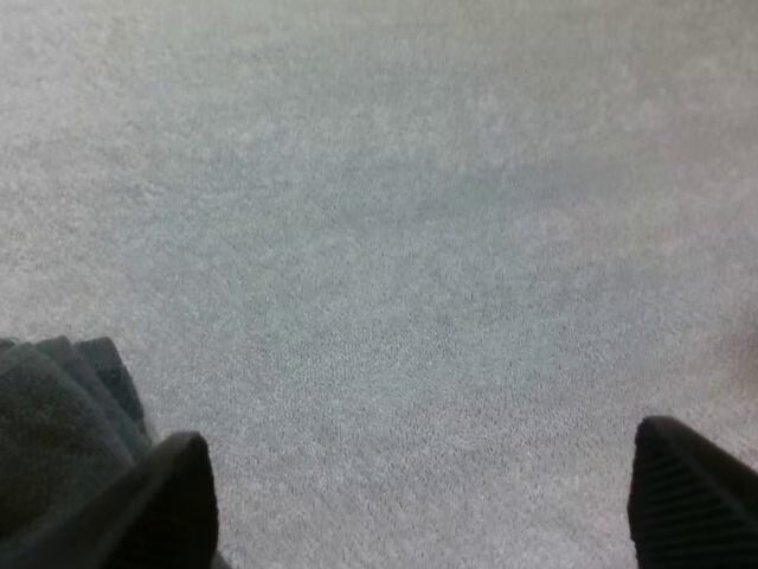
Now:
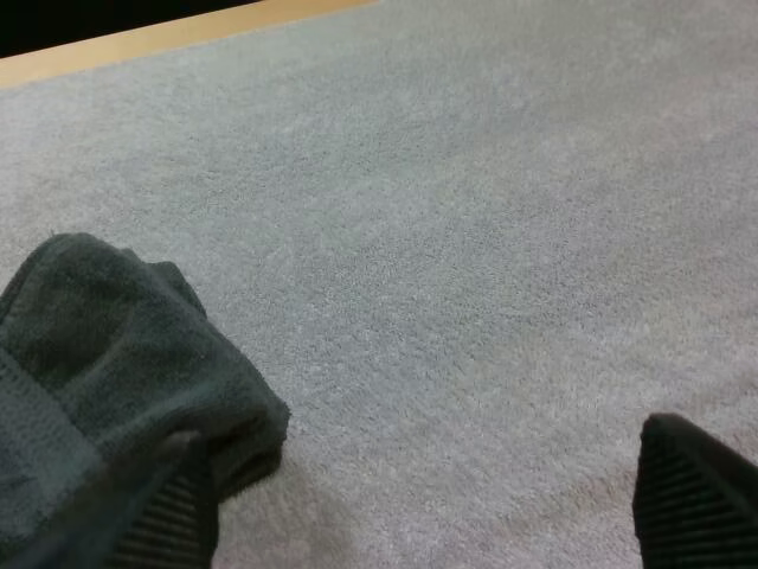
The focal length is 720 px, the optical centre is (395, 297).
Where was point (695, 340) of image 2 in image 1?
[616, 504]
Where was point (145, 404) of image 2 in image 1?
out of view
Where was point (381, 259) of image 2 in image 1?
[336, 349]
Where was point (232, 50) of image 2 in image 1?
out of view
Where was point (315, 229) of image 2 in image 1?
[269, 294]
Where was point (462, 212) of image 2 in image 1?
[424, 300]
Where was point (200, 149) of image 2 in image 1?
[141, 145]
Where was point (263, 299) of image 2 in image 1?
[205, 384]
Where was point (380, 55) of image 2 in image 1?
[360, 44]
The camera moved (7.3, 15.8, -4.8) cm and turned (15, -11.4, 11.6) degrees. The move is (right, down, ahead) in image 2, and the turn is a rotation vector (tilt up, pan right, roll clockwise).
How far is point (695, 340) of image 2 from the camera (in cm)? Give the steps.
Same point in image 1: (616, 504)
Lens distortion: small
Corrected for the turn = (616, 504) rotated by (-15, 11.4, -11.6) degrees = (893, 684)
Disparity in y = 684 - 340 = 344 px
Pixels from centre = 684 - 297 = 387 px
Depth = (focal length × move down - pixels from centre × move ahead) / disparity = (720 × 15.8 - 387 × (-4.8)) / 344 = (11376 - (-1857.6)) / 344 = 13233.6 / 344 = 38.5 cm
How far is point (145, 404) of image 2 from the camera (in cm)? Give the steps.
Same point in image 1: out of view, so can't triangulate
Depth by eye ≈ 30.7 cm
